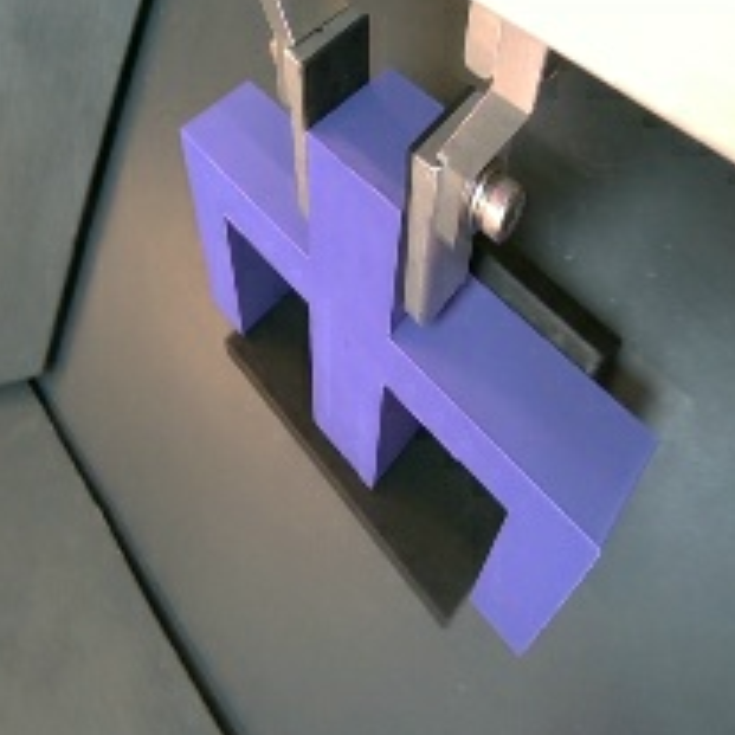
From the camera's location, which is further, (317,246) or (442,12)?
(442,12)

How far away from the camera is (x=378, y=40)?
0.735ft

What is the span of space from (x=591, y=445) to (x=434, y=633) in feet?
0.39

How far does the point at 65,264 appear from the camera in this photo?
12.87 inches

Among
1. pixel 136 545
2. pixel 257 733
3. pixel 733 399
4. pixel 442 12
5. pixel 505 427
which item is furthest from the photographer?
pixel 136 545

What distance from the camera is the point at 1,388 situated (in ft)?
1.19

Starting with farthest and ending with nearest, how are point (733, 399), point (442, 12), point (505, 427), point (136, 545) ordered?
point (136, 545) > point (442, 12) > point (733, 399) > point (505, 427)

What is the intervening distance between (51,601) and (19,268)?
0.490 ft

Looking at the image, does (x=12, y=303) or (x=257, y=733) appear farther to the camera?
(x=12, y=303)

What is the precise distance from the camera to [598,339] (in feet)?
0.52

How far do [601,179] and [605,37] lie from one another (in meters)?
0.13

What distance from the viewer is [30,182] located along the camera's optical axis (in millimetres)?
308

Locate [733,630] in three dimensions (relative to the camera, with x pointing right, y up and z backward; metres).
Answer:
(0.113, -0.061, -0.175)

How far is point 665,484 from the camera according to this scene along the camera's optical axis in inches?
7.16

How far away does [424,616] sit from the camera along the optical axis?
23.0 cm

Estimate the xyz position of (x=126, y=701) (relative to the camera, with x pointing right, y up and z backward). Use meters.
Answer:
(-0.129, -0.134, -0.291)

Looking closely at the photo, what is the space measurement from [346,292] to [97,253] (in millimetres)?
238

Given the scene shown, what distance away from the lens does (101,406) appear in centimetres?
33.5

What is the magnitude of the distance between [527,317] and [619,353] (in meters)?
0.05

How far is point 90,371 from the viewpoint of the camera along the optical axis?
1.111ft

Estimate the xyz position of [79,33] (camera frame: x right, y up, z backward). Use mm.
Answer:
(-153, 133, -284)

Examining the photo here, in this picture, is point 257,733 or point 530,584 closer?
point 530,584

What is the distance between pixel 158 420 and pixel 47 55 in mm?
159
